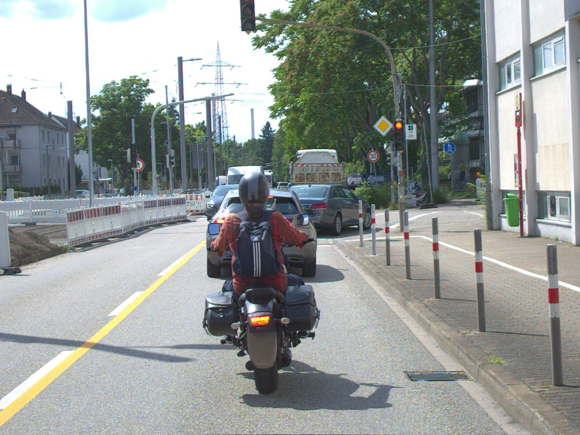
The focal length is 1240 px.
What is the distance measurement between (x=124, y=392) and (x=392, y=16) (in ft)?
203

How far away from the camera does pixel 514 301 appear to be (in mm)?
14333

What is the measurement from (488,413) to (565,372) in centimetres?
93

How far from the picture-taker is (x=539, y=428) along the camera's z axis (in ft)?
25.3

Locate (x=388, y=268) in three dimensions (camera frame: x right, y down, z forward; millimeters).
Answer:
(1613, 833, 20461)

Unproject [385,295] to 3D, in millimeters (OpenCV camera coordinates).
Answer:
(1283, 1055, 16784)

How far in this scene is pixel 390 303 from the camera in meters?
15.8

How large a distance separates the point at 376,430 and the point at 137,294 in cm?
973

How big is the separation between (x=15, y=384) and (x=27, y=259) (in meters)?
16.4

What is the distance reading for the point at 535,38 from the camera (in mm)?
27533

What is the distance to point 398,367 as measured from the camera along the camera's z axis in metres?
10.6

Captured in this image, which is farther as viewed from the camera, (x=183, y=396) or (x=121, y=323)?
(x=121, y=323)

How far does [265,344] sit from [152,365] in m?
2.47

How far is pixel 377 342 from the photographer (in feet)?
40.4

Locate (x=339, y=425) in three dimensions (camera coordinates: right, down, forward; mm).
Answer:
(328, 1360, 8171)

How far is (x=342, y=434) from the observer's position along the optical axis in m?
8.11

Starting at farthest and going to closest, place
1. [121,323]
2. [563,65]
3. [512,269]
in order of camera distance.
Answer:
1. [563,65]
2. [512,269]
3. [121,323]

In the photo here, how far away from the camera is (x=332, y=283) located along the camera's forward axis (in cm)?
1883

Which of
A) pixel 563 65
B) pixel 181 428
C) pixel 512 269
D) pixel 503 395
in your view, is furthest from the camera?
pixel 563 65

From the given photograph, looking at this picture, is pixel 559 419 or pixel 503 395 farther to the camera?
pixel 503 395

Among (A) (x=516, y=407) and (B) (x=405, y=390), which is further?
(B) (x=405, y=390)

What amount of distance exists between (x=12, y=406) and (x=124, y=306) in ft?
23.1

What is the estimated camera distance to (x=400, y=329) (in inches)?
521
